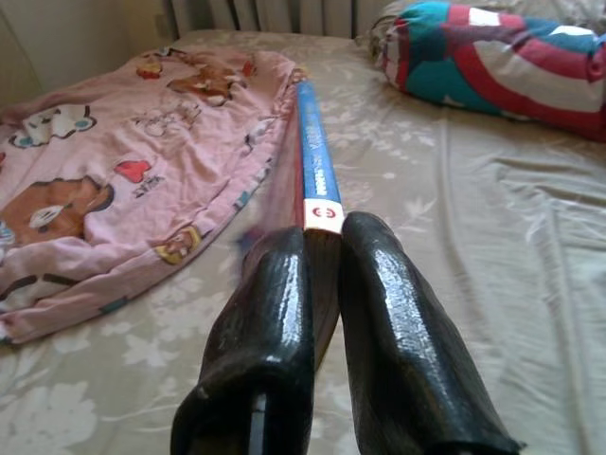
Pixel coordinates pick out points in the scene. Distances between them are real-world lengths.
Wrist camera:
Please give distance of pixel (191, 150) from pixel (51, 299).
38.4 cm.
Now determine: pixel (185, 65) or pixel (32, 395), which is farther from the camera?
Pixel (185, 65).
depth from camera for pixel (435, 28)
85.1 cm.
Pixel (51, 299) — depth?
48.0 cm.
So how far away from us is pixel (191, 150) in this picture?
76.2 cm.
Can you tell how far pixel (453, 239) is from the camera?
58.5 cm.
